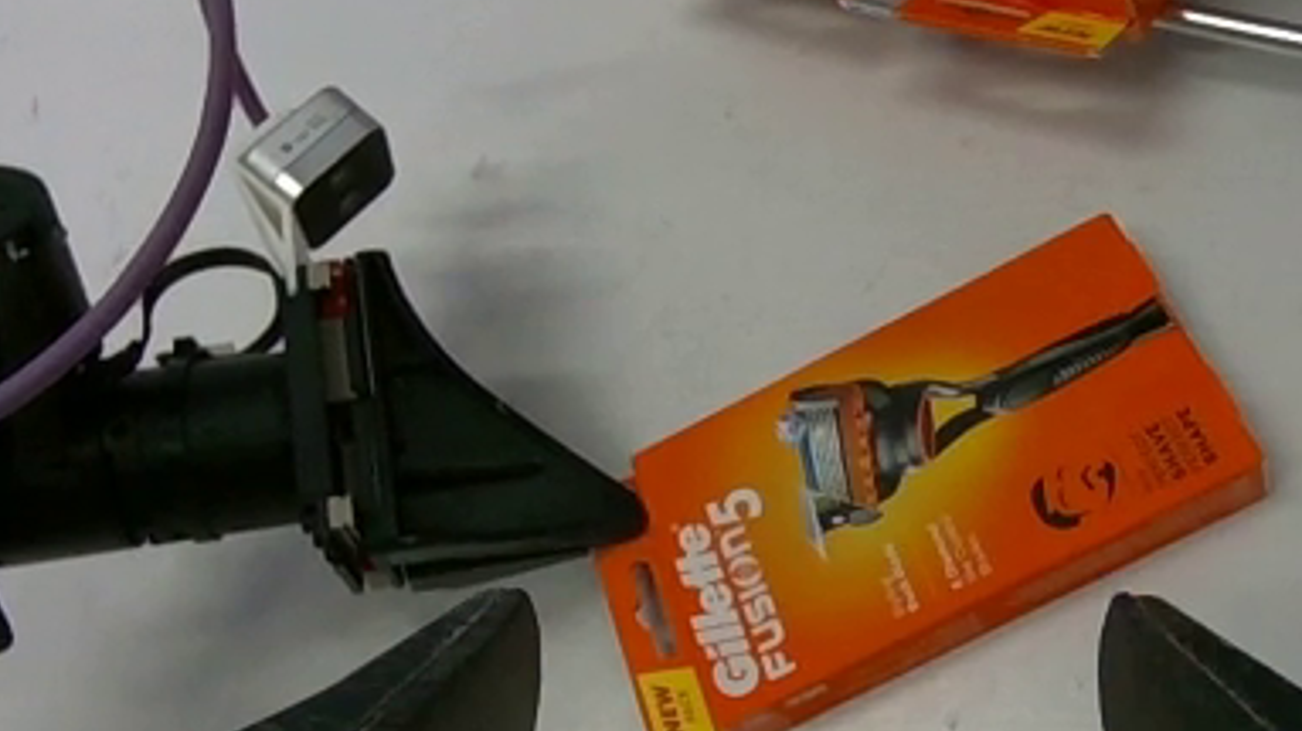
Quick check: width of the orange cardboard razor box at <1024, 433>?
around 10.0cm
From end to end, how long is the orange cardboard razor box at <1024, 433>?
around 19.2cm
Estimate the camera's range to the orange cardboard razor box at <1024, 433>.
around 39.7cm
